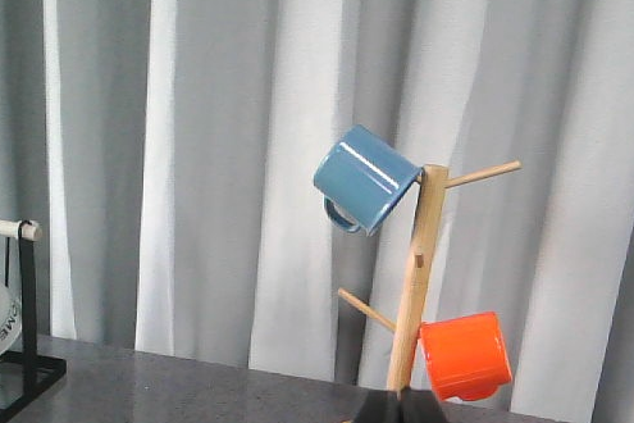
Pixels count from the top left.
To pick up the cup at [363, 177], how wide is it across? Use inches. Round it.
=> Somewhere near 3 in.
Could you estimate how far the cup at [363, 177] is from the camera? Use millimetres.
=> Approximately 505 mm.
